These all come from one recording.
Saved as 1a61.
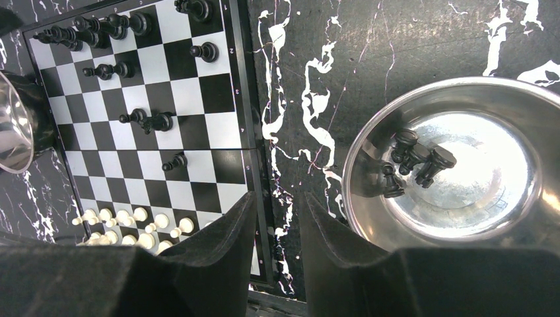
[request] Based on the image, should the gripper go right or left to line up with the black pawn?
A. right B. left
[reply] A. right
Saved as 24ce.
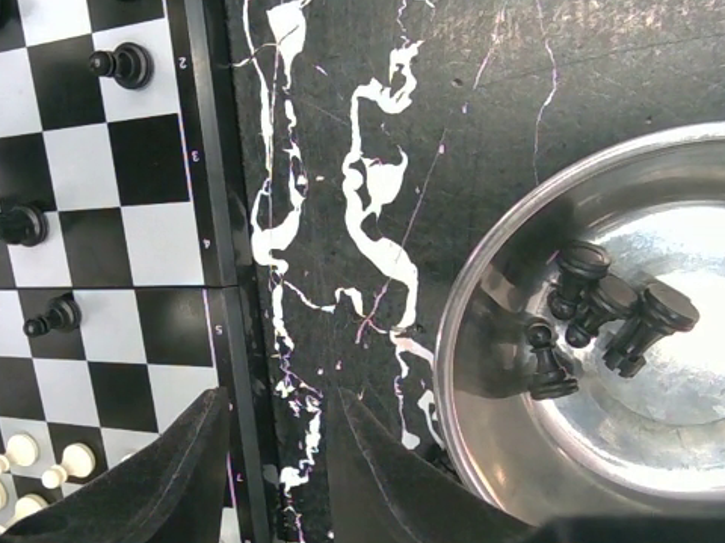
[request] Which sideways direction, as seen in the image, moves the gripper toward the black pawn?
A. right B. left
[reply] A. right
